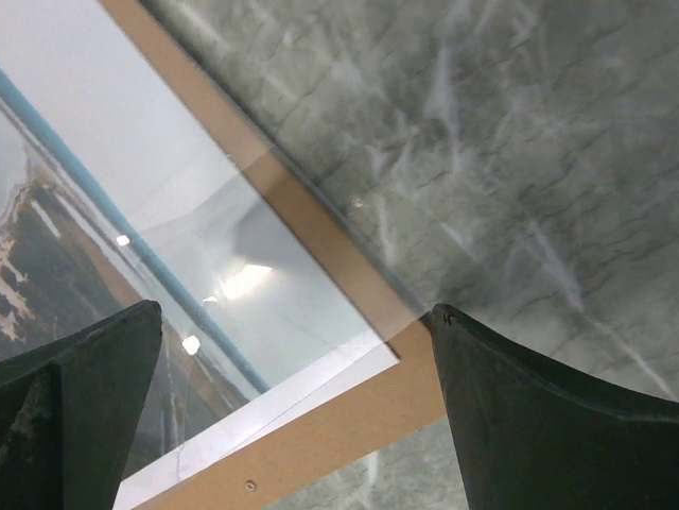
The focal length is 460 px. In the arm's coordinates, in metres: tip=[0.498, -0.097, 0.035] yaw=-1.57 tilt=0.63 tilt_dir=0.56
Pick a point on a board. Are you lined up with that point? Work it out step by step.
Board: at (278, 191)
Going straight down, the gripper lands at: (316, 286)
Gap right in the picture ~ -0.013 m
Gap up in the picture ~ 0.034 m
Picture right, in the arm's axes = (cos(yaw), sin(yaw)) = (cos(-1.57), sin(-1.57)) = (0.001, -1.000)
Picture up, in the arm's axes = (-sin(yaw), cos(yaw)) = (1.000, 0.001)
Move = gap right * picture right + gap up * picture up = -0.013 * (0.001, -1.000) + 0.034 * (1.000, 0.001) = (0.034, 0.013) m
New position = tip + move = (0.498, -0.097) + (0.034, 0.013) = (0.532, -0.084) m
Length of the move = sqrt(0.034**2 + 0.013**2) = 0.036 m
Lined up (within 0.02 m)? 0.036 >= 0.02, so no
